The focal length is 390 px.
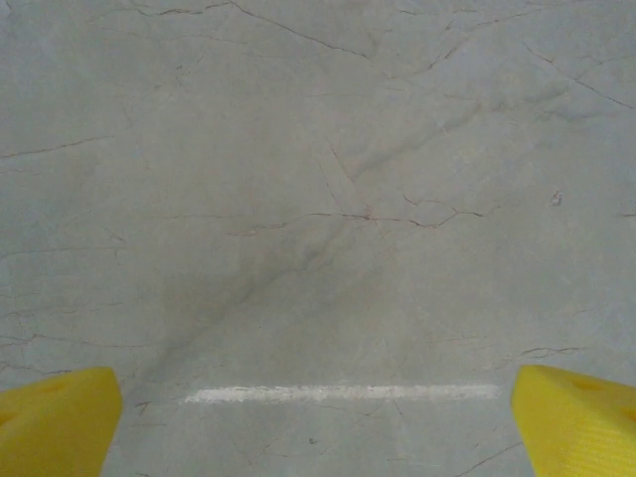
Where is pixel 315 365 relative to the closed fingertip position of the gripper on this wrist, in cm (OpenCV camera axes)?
(0.1, 1.8, 7.2)

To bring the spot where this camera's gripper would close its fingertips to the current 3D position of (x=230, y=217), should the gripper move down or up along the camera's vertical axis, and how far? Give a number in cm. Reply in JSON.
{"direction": "up", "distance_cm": 4.4}

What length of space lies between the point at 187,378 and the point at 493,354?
133mm

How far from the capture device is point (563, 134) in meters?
0.174

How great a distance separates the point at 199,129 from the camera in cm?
15.6

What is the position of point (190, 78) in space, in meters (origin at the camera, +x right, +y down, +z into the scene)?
(-0.049, -0.065, 0.155)

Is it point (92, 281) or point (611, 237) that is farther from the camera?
point (611, 237)

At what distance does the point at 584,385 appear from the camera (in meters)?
0.079

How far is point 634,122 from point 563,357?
11.3cm

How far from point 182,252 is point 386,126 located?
0.325ft

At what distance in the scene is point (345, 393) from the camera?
6.56 inches

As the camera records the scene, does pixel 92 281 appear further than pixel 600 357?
No

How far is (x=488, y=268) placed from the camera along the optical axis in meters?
0.172

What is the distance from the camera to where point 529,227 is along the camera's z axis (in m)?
0.173

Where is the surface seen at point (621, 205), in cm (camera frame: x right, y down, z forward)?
(14.3, -1.6, 17.8)

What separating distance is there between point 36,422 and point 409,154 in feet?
0.491

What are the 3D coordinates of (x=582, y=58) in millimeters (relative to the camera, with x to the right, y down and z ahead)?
(122, -82, 173)

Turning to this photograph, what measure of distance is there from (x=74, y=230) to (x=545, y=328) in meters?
0.206

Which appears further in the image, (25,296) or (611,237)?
(611,237)

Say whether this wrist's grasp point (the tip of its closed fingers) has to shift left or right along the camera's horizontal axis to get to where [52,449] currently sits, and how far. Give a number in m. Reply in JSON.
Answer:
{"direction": "left", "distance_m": 0.049}

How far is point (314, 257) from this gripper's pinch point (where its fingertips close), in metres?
0.075

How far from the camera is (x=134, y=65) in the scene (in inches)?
5.99

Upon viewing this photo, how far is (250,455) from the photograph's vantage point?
0.163 metres

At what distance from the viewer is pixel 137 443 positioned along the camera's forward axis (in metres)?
0.158
